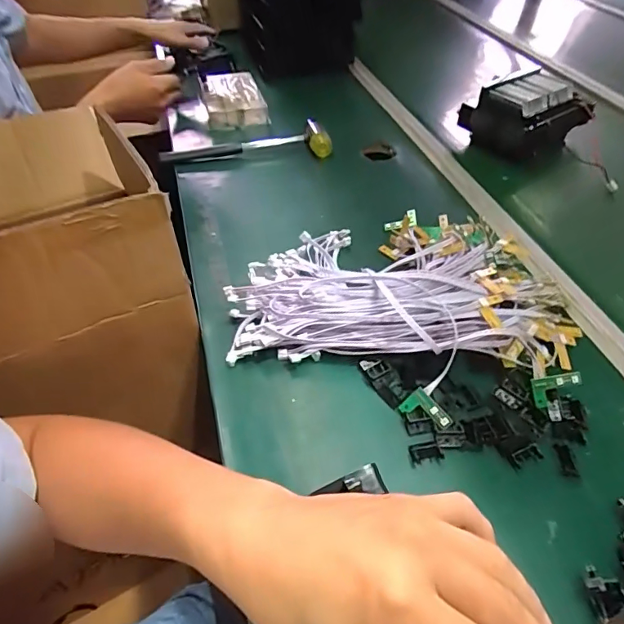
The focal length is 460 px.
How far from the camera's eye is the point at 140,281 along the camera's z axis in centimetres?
43.3

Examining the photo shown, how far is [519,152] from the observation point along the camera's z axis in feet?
2.37

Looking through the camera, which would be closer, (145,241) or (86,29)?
(145,241)

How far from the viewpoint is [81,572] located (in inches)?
26.63

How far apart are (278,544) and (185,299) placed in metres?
0.33

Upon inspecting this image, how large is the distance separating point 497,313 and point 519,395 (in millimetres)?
81

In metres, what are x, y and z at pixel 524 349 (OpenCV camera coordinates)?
(0.213, 0.037, 0.463)

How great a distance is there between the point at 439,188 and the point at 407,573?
2.027 ft

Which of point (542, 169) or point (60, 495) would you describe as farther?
point (542, 169)

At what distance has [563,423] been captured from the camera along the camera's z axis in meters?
0.42

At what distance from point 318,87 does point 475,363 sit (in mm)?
751

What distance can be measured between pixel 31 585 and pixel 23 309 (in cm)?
49.1

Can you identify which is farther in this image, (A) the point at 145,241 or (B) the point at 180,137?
(B) the point at 180,137

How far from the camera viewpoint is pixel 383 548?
0.561 ft

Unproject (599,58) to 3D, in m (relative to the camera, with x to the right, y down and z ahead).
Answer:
(1.002, -0.885, 1.611)

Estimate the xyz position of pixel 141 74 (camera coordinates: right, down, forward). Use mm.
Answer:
(-253, -353, 687)

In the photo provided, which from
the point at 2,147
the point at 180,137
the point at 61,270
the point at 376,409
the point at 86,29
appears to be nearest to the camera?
the point at 61,270

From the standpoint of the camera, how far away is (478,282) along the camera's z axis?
485 mm

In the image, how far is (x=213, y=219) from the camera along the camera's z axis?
2.085 ft

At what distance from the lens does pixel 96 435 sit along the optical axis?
312 mm

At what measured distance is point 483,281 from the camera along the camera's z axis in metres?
0.48

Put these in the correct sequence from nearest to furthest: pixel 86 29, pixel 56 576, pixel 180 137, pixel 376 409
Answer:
pixel 376 409 < pixel 56 576 < pixel 180 137 < pixel 86 29

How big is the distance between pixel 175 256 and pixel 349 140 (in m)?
0.45
